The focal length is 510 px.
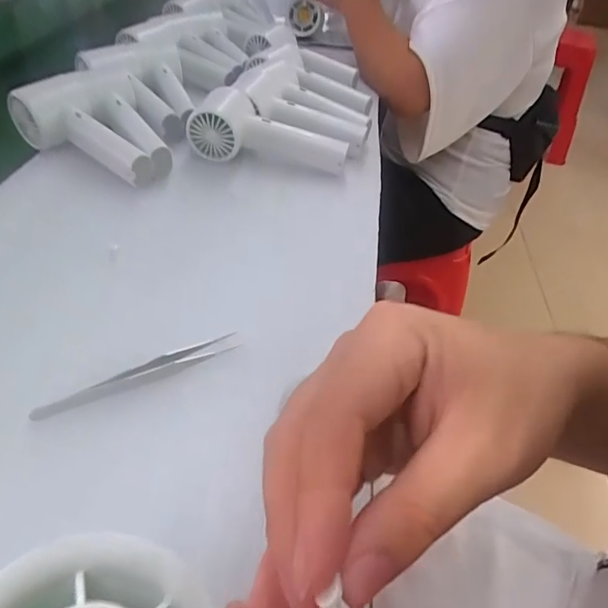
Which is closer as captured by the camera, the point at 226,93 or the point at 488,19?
the point at 226,93

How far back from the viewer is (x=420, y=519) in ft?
0.469

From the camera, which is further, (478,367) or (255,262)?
(255,262)

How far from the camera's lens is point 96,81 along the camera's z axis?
1.610 ft

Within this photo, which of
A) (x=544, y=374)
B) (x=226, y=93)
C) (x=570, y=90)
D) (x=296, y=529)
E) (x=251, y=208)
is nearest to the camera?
(x=296, y=529)

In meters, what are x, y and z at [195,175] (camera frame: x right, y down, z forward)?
(-0.111, -0.132, 0.520)

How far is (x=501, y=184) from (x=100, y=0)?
0.898 m

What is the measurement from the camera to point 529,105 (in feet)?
2.705

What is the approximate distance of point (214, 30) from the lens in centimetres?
63.3

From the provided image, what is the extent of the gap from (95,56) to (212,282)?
27.5cm

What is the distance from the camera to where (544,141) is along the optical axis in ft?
2.815

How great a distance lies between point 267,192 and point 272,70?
4.85 inches

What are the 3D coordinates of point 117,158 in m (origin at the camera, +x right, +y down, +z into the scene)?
(-0.162, -0.126, 0.442)

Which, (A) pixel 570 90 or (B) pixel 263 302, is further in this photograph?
(A) pixel 570 90

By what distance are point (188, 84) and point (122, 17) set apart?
67.6cm

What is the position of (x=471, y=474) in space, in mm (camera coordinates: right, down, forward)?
(50, 51, 153)

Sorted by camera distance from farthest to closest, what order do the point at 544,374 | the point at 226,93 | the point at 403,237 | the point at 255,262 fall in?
the point at 403,237
the point at 255,262
the point at 226,93
the point at 544,374

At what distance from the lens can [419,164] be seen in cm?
78.8

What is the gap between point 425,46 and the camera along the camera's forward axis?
0.667 metres

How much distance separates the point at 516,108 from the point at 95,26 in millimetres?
921

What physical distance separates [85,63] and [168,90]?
0.083m

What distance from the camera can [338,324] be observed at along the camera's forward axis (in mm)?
712

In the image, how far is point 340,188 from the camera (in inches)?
20.68
